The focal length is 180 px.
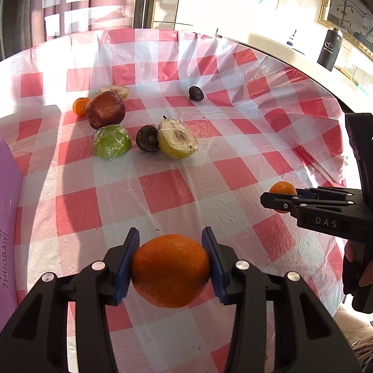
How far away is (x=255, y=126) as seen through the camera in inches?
14.83

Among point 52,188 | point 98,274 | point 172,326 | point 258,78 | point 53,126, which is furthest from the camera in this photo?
point 258,78

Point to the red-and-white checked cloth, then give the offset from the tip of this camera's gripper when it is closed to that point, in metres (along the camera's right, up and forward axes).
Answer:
[172, 186], offset (-0.007, 0.036, 0.095)

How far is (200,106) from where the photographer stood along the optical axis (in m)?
0.375

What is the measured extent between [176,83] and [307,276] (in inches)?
19.10

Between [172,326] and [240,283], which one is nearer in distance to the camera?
[240,283]

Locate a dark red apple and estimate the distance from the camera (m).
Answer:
[105, 110], 0.223 m

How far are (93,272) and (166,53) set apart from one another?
1.490ft

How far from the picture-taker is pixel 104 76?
310mm

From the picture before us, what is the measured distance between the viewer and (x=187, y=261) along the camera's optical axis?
0.083 metres

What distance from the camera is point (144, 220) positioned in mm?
190

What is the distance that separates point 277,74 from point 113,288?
0.479 meters

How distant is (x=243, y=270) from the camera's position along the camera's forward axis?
7.5cm

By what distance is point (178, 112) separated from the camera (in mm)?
341

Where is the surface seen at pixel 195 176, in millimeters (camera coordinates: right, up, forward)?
(13, 14, 244)

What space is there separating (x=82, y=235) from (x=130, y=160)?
0.123 m

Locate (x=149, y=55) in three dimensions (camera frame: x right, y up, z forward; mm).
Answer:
(-79, 309, 325)

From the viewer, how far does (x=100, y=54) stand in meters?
0.265

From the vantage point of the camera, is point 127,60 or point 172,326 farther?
point 127,60
